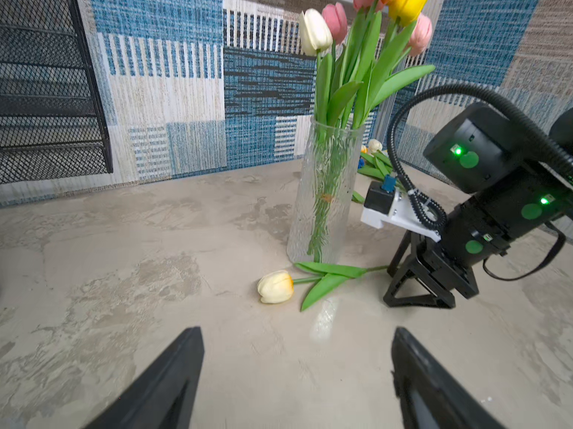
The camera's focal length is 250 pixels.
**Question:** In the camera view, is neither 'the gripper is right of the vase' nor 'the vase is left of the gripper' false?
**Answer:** no

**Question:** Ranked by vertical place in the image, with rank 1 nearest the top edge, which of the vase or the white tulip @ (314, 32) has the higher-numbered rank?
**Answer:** the vase

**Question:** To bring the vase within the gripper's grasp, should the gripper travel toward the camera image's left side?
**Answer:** no

